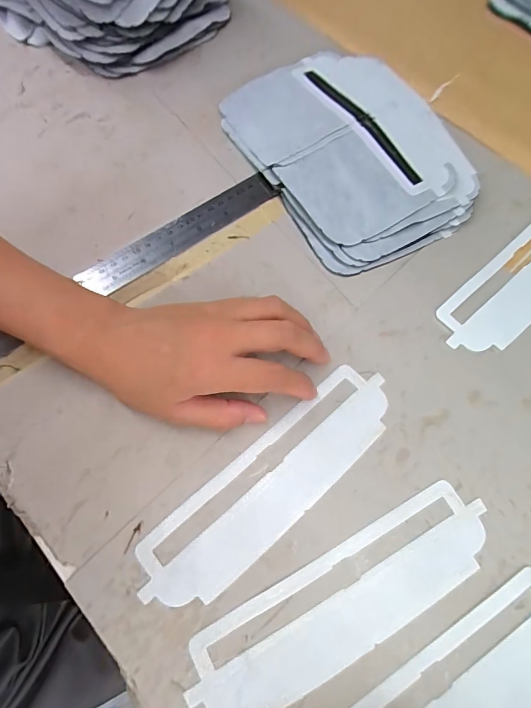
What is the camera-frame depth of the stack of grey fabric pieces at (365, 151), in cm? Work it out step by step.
Opposite edges: (288, 66), (421, 247)
True size across the view ≈ 19.5 cm
Apparent size = √((421 - 288)² + (247 - 66)²) = 225 px
Focal length ≈ 410 px
Depth = focal length · true size / apparent size = 410 · 19.5 / 225 = 35.5 cm
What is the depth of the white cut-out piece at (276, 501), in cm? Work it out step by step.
Opposite edges: (141, 601), (384, 380)
True size across the view ≈ 20.7 cm
Apparent size = √((384 - 141)² + (601 - 380)²) = 328 px
Depth = focal length · true size / apparent size = 410 · 20.7 / 328 = 25.9 cm
